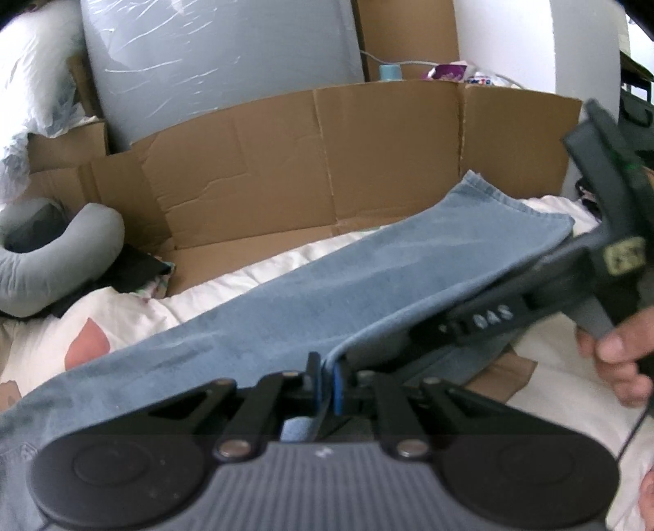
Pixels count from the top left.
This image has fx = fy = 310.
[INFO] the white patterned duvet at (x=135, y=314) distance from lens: 288 mm
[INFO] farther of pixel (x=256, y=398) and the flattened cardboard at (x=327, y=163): The flattened cardboard at (x=327, y=163)
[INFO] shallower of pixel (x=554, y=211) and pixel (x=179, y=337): Pixel (x=179, y=337)
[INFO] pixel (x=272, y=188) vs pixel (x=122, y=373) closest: Pixel (x=122, y=373)
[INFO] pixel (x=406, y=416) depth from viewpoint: 73 mm
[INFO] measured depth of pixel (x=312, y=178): 452 mm
